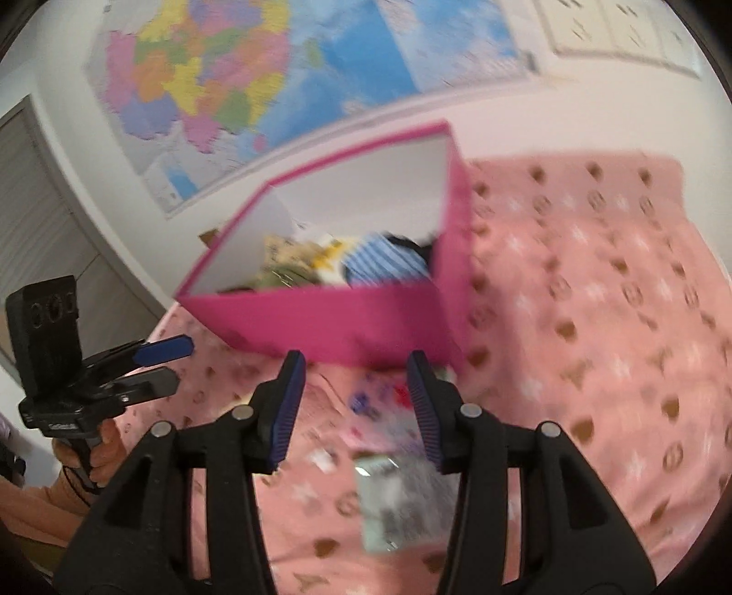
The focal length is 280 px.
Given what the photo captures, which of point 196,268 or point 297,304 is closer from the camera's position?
point 297,304

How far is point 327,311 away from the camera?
17.4 centimetres

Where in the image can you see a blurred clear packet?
(394, 508)

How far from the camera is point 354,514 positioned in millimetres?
145

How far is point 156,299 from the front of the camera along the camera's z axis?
1.277 m

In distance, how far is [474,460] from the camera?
0.055 metres

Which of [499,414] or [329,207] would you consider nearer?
[499,414]

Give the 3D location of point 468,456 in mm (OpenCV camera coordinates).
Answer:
(30, 45, 61)

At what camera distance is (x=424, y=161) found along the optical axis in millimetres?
310

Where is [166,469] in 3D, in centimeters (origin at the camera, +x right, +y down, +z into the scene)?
(-4.7, 4.5, 4.7)

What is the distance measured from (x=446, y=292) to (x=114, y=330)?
1591 millimetres

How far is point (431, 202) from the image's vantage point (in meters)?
0.352

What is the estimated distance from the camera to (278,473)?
19.0 centimetres

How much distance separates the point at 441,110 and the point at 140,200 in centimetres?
92.0

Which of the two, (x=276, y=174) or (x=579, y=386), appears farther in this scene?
(x=276, y=174)

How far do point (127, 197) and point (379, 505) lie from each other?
1.118 meters

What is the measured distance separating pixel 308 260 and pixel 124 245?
139.9 centimetres

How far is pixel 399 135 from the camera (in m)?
0.292
